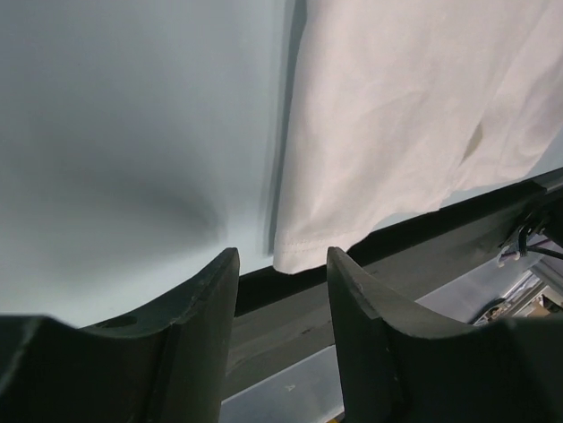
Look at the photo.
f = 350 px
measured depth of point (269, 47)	10.3 centimetres
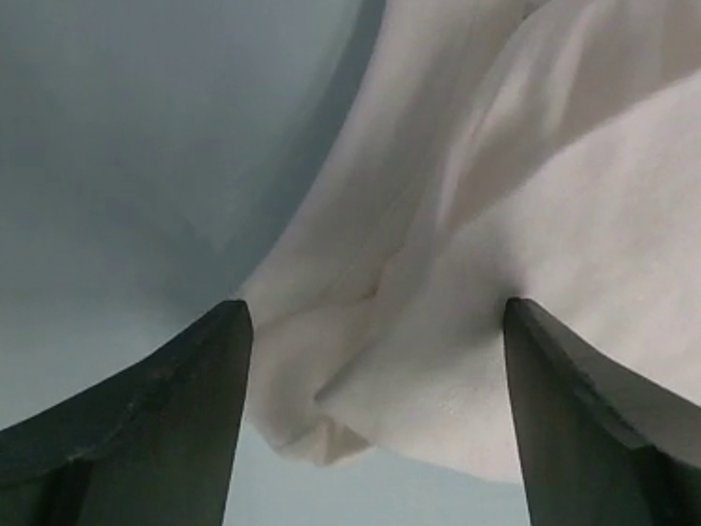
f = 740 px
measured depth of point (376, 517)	20.1 centimetres
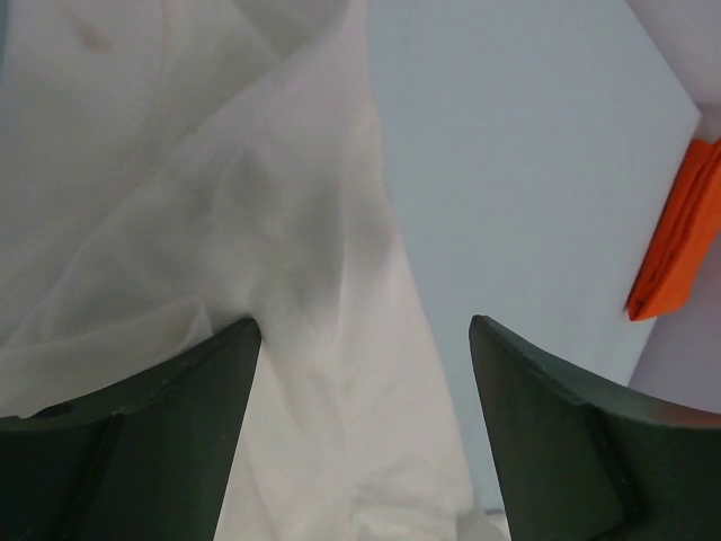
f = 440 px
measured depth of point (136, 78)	9.6 centimetres
